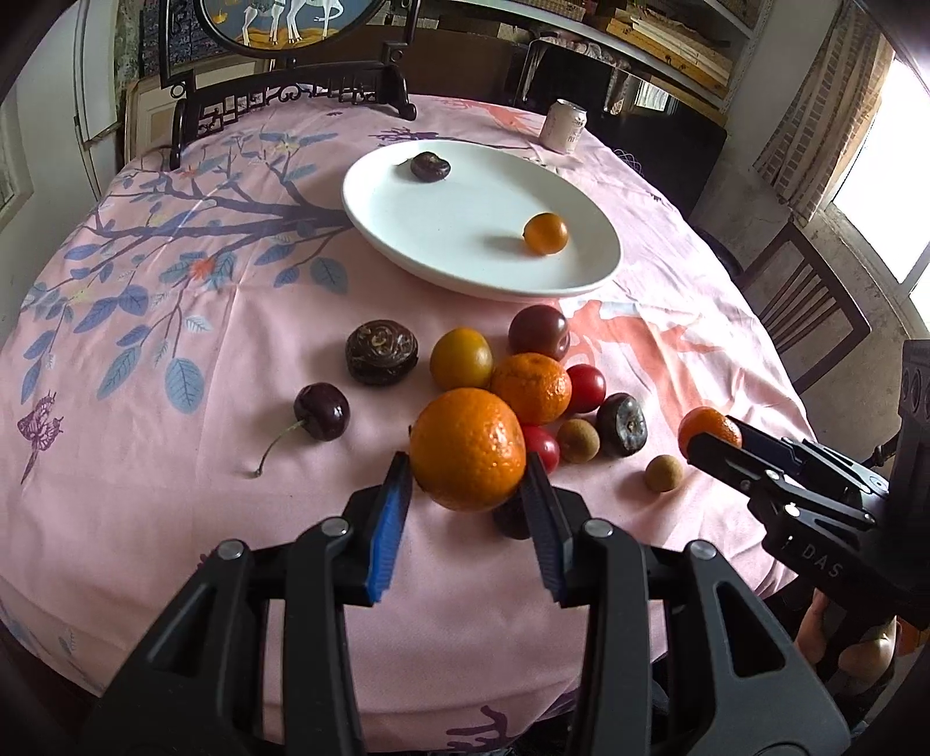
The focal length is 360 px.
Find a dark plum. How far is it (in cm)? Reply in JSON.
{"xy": [539, 332], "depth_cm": 21.0}
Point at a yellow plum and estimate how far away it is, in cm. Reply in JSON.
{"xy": [460, 358], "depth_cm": 18.7}
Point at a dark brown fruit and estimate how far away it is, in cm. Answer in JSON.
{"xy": [429, 167], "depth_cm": 31.8}
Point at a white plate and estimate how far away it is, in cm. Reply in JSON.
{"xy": [441, 233], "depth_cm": 28.3}
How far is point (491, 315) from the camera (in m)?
0.250
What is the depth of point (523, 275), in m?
0.275
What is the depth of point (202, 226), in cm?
24.5
